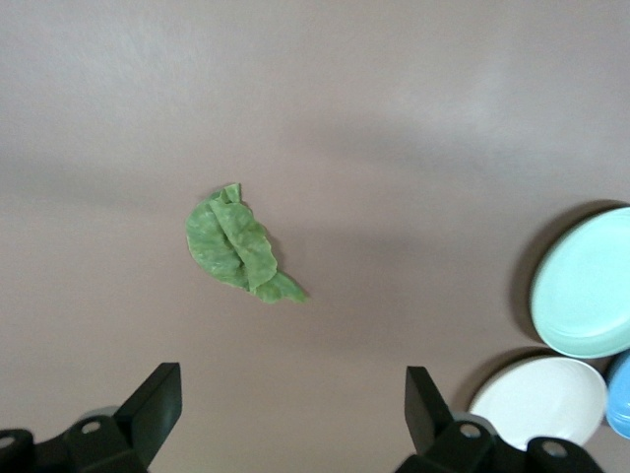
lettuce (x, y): (x=236, y=247)
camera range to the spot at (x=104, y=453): 93 millimetres
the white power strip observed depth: no white power strip in view
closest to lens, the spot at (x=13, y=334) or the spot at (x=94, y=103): the spot at (x=94, y=103)
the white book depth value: white book not found
